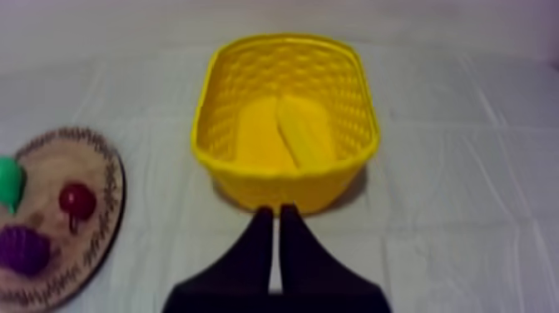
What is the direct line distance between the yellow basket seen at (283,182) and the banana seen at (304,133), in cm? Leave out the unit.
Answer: 16.3
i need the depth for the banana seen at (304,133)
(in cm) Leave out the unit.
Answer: 43.2
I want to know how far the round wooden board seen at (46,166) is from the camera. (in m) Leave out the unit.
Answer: 0.400
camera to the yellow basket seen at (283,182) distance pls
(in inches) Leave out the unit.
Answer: 11.0
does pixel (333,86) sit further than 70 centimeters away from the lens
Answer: nope
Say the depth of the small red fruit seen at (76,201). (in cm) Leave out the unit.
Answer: 32.9
